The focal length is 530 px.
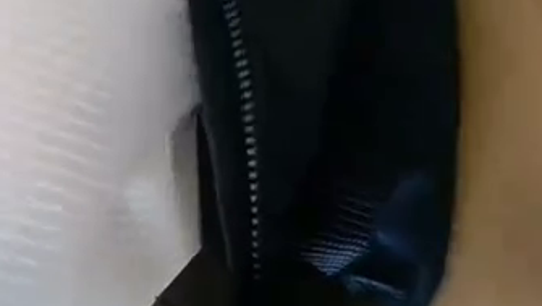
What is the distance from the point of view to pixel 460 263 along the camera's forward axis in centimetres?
14.9

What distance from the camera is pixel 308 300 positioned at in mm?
75

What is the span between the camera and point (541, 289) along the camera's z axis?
0.141 m

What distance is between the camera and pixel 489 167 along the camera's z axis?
14.9cm

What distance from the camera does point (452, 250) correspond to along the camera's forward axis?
14.7 cm

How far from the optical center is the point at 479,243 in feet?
0.485

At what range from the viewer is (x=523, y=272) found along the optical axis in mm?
143

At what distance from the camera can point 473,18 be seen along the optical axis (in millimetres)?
155

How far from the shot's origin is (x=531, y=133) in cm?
14.6
